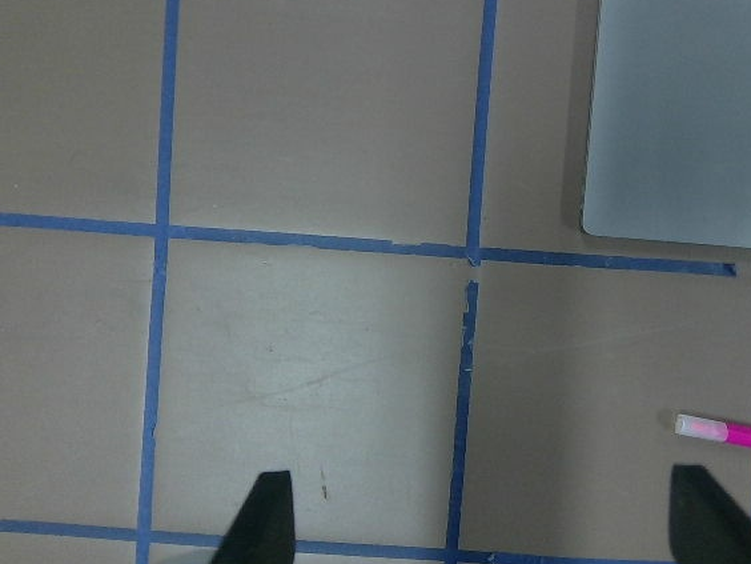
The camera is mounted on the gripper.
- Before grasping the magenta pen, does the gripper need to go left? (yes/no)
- No.
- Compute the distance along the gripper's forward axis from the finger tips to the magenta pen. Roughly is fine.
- 305 mm.
